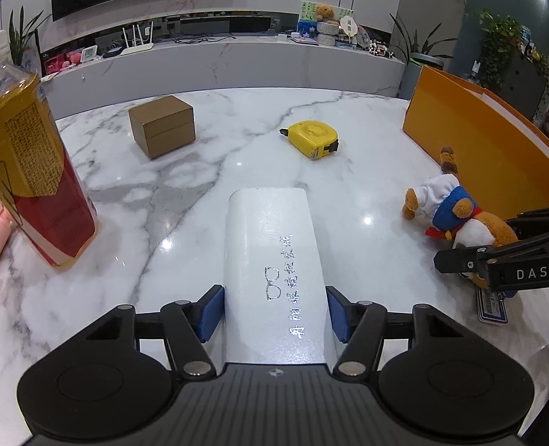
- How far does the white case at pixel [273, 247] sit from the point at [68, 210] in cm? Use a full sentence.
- The point at [68, 210] and the white case at pixel [273, 247] are 14.9 centimeters apart.
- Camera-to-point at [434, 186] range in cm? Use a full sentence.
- Looking through the camera, the point at [434, 186] is about 18.7 centimeters away.
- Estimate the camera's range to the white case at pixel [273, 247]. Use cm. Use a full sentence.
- The estimated depth of the white case at pixel [273, 247] from the camera is 14.8 centimeters.
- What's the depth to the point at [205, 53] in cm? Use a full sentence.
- In camera coordinates, the point at [205, 53] has a depth of 120.9 centimeters.
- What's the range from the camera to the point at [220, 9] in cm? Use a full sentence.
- The point at [220, 9] sits 120.6 centimeters from the camera.
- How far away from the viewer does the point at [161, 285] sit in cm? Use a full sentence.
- Along the camera's viewing axis, the point at [161, 285] is 16.5 centimeters out.
